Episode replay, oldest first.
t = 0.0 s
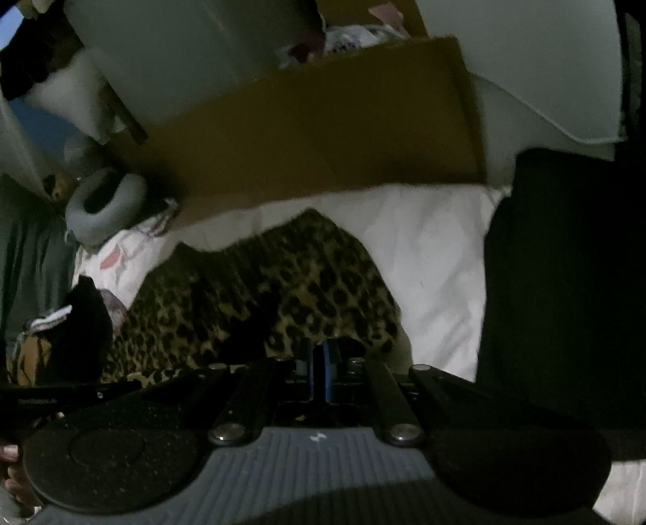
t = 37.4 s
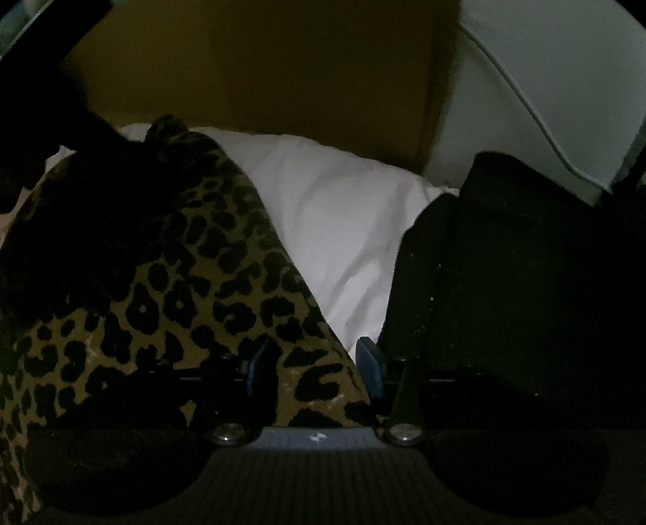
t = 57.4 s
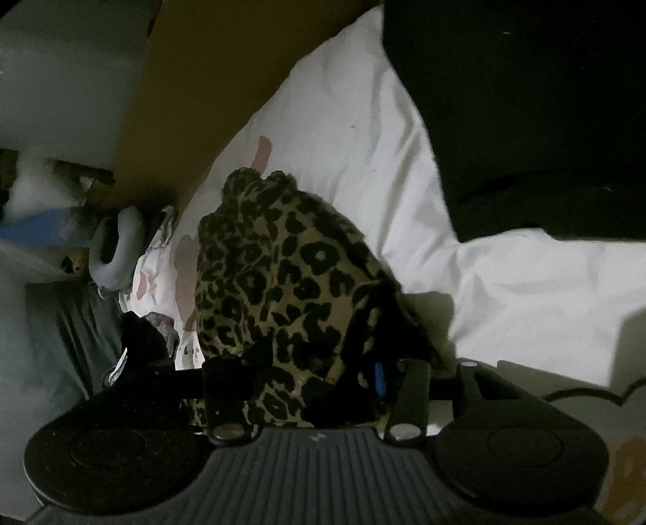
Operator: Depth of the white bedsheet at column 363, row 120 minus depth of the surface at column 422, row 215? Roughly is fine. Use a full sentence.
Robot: The depth gap between the surface at column 422, row 215 and the farther white bedsheet at column 363, row 120 is 44 mm.
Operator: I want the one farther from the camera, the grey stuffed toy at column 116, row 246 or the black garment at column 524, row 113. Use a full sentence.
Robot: Between the grey stuffed toy at column 116, row 246 and the black garment at column 524, row 113, the more distant from the lens is the grey stuffed toy.
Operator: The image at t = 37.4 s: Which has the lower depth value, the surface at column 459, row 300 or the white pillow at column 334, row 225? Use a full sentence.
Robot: Looking at the surface at column 459, row 300 and the white pillow at column 334, row 225, the camera sits closer to the surface at column 459, row 300.
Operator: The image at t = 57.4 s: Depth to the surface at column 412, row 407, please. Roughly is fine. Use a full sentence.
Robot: The depth of the surface at column 412, row 407 is 66 mm.
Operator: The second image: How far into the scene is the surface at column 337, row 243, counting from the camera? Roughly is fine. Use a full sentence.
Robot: From where the picture was taken, the surface at column 337, row 243 is about 244 mm away.
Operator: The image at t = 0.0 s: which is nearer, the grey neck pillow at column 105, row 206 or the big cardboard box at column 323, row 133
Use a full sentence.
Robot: In the comparison between the grey neck pillow at column 105, row 206 and the big cardboard box at column 323, row 133, the closer to the camera is the big cardboard box.
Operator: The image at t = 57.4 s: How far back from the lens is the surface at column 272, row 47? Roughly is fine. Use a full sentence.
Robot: The depth of the surface at column 272, row 47 is 296 mm.
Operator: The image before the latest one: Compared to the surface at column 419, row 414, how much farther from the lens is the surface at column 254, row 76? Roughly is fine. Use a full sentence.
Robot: How much farther the surface at column 254, row 76 is than the surface at column 419, row 414 from the camera: 207 mm.
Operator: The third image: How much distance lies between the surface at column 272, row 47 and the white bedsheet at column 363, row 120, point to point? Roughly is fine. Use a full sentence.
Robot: The vector from the surface at column 272, row 47 to the white bedsheet at column 363, row 120 has a length of 200 mm.
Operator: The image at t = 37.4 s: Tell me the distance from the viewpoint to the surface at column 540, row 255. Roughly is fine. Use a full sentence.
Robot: Along the camera's viewing axis, the surface at column 540, row 255 is 194 mm out.
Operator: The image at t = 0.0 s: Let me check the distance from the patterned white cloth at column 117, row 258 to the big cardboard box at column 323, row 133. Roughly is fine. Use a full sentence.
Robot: Measured point to point, the patterned white cloth at column 117, row 258 and the big cardboard box at column 323, row 133 are 570 mm apart.
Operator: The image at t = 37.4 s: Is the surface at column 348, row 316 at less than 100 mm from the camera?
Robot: No
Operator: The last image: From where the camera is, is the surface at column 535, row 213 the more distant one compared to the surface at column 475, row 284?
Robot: No
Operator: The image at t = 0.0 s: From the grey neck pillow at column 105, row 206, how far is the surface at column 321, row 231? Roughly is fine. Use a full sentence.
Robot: From the grey neck pillow at column 105, row 206 to the surface at column 321, row 231 it is 689 mm.
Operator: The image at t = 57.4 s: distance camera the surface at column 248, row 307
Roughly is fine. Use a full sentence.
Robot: Along the camera's viewing axis, the surface at column 248, row 307 is 246 mm out.
